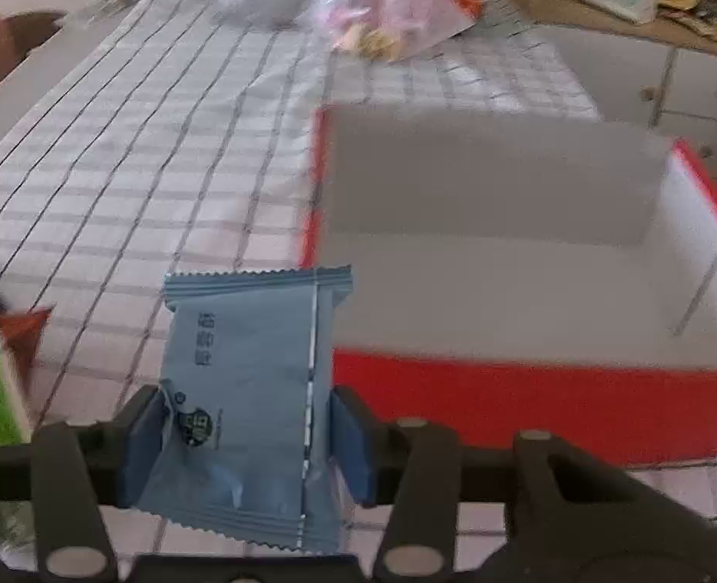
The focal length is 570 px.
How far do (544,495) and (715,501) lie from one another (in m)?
0.32

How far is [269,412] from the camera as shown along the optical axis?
0.13 m

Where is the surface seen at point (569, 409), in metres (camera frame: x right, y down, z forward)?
(0.098, 0.054, 0.248)

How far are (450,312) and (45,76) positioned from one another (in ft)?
2.09

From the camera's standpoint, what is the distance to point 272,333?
0.473 ft

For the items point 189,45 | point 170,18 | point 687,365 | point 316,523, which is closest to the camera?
point 316,523

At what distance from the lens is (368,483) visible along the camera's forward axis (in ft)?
0.32

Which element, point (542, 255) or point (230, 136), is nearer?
point (542, 255)

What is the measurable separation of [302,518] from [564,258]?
14.50 inches

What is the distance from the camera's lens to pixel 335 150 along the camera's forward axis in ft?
1.30

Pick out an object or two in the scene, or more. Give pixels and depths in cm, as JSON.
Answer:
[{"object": "open red box", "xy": [553, 410], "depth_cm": 24.8}, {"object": "cluttered sideboard", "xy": [645, 18], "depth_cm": 87.1}, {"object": "light blue snack packet", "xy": [253, 395], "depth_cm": 13.6}]

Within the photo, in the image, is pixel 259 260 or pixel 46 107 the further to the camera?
pixel 46 107

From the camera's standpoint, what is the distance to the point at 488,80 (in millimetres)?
667

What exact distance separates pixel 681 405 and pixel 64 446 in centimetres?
27.3

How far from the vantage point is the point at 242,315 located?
148mm

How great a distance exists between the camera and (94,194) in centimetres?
46.6

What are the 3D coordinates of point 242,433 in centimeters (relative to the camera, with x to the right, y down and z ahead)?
(-2.7, 3.4, 13.2)

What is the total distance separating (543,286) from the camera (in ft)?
1.36
